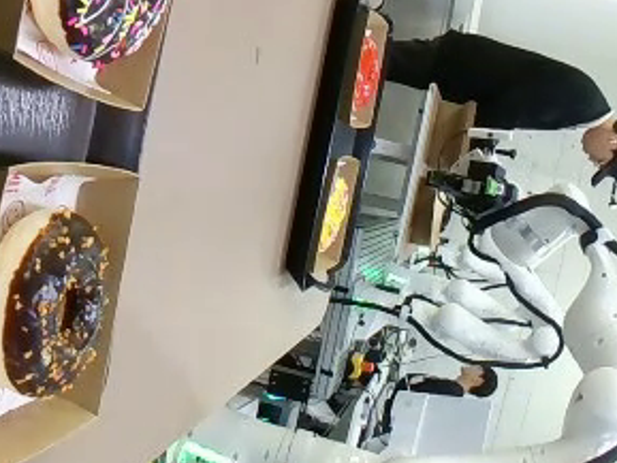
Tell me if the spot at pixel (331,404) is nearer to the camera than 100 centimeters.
No.
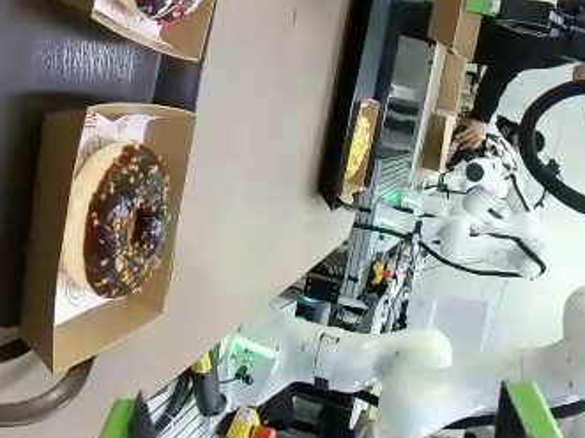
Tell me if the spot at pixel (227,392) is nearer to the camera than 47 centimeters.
No.
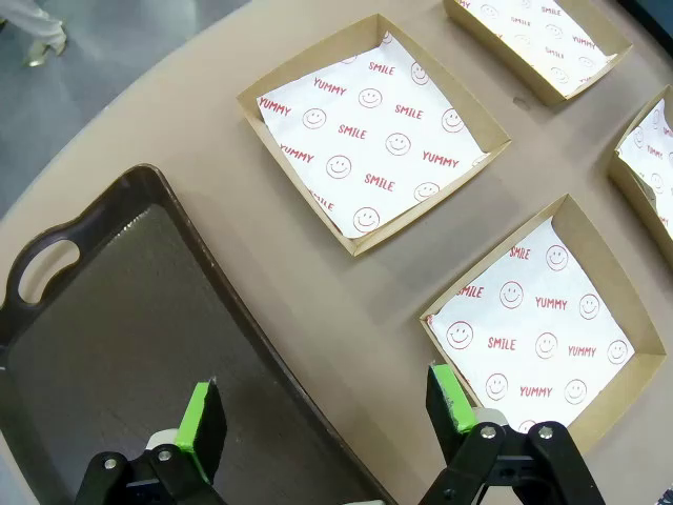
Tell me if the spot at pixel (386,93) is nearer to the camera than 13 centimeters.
No.
